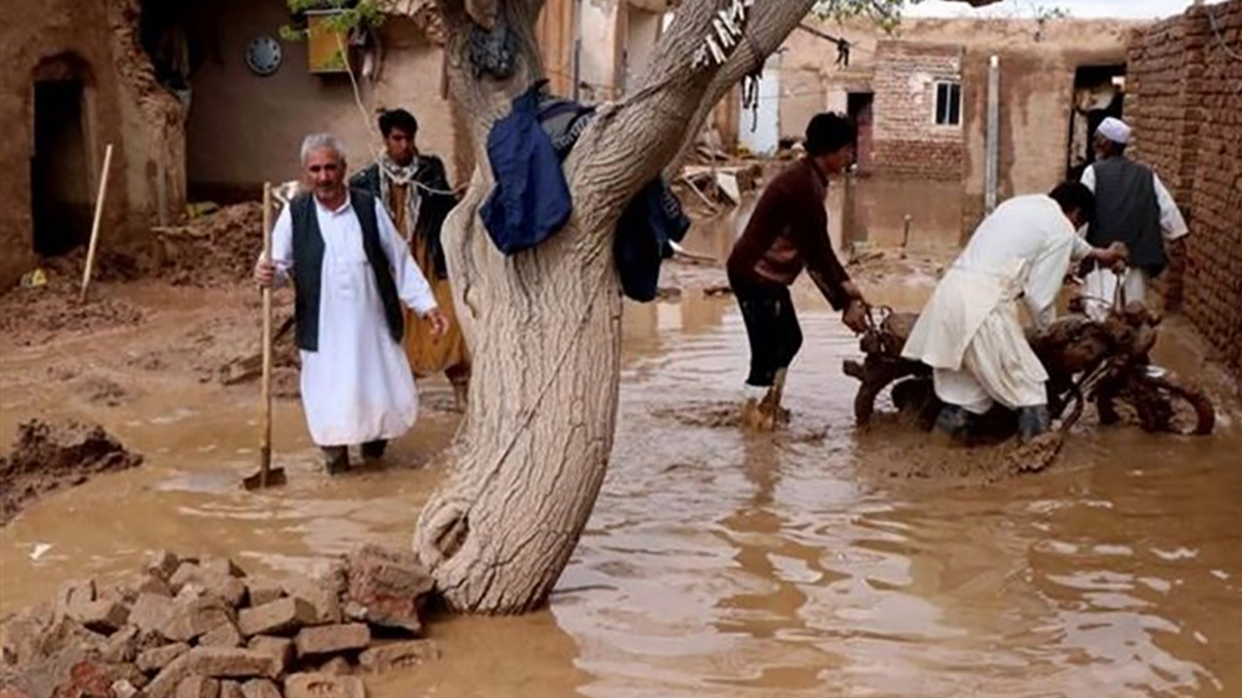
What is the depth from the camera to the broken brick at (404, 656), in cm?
459.4
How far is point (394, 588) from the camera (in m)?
4.746
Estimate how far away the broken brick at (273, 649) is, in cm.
443.8
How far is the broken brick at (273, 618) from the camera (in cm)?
453.9
